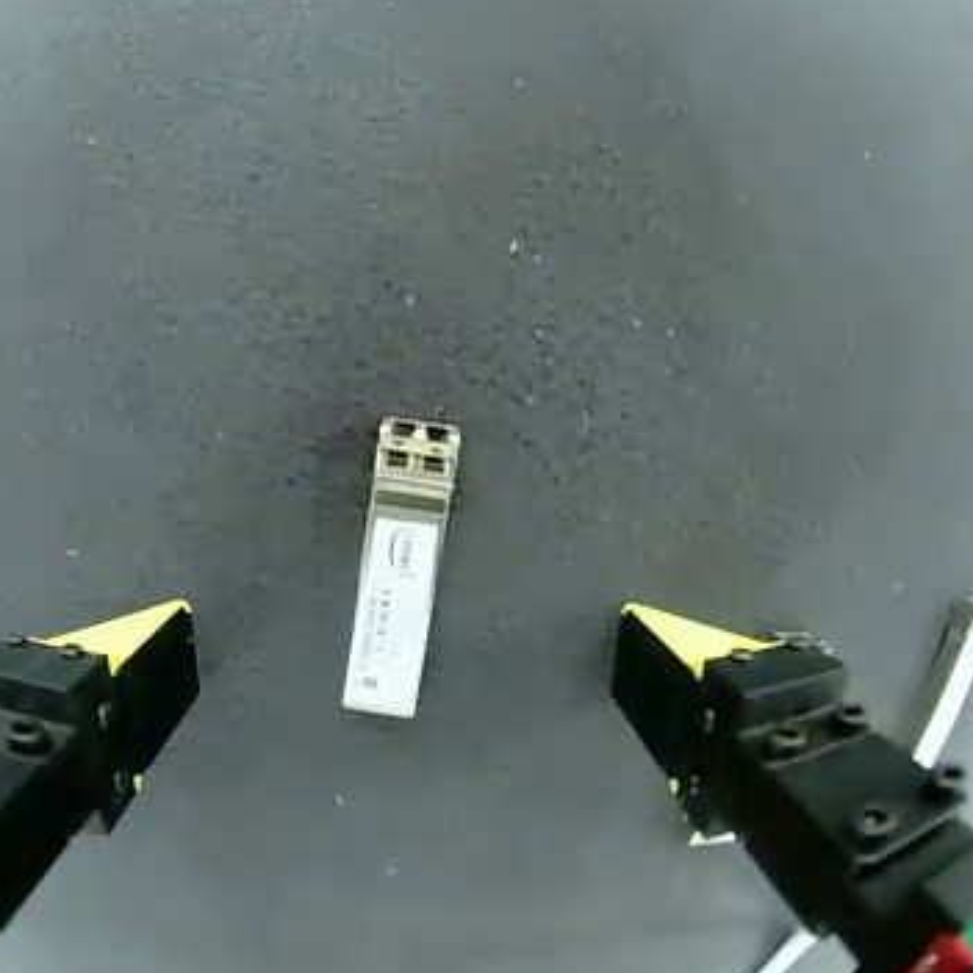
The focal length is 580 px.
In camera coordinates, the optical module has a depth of four inches.
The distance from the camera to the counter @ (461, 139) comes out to four inches.
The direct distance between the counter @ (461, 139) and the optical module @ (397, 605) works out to four inches.
